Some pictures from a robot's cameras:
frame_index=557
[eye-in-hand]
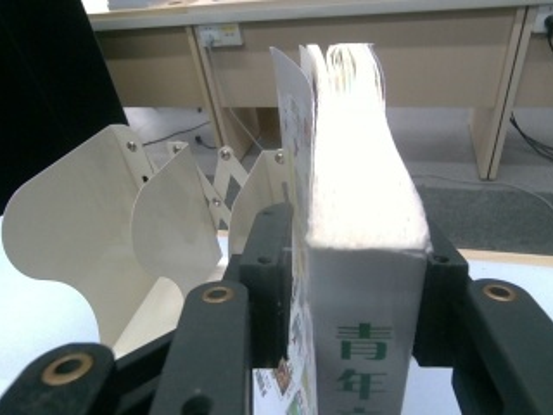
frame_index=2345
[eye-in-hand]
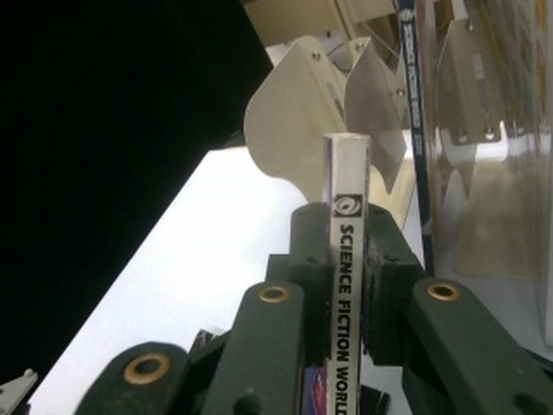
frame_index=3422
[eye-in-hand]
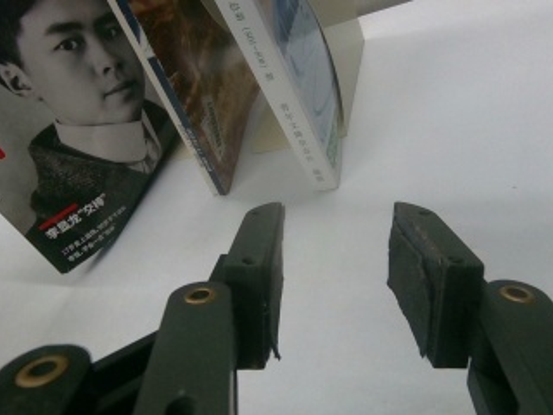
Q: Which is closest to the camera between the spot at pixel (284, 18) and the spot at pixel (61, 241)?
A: The spot at pixel (284, 18).
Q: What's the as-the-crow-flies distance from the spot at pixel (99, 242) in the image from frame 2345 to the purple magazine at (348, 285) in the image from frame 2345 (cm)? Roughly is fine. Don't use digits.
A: One hundred thirty-three centimetres.
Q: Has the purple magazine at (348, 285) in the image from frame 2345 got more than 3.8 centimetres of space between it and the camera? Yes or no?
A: Yes.
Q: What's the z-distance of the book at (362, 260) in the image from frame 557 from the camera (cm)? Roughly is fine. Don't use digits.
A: Seven centimetres.
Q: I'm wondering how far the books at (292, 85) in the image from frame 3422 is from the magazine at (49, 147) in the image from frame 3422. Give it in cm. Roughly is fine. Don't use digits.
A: Nineteen centimetres.
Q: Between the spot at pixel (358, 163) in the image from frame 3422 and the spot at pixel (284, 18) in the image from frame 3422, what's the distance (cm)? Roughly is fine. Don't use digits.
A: Ten centimetres.
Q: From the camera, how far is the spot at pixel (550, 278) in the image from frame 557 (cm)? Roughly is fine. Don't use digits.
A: Thirty-four centimetres.
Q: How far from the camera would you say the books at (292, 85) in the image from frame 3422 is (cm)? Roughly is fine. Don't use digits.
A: Nineteen centimetres.
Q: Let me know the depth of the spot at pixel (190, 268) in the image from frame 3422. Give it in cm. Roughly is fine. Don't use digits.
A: Twenty-six centimetres.
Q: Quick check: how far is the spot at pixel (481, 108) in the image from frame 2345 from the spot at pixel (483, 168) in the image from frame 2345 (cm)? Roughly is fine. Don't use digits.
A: Six centimetres.
